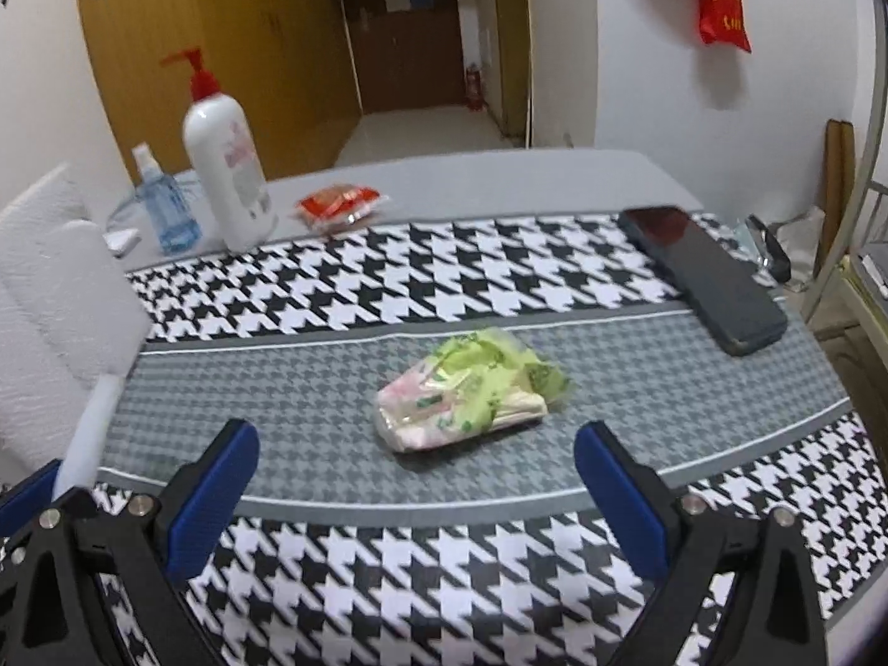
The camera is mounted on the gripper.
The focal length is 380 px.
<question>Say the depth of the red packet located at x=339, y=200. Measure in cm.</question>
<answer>32.6 centimeters</answer>
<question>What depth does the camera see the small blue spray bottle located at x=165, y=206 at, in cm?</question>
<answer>33.0 centimeters</answer>
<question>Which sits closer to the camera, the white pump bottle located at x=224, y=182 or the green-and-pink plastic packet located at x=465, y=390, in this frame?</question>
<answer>the green-and-pink plastic packet</answer>
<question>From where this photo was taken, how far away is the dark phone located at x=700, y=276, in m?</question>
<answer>0.219 meters</answer>
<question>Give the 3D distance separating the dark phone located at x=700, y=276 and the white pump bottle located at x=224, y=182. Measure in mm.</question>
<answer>384 millimeters</answer>
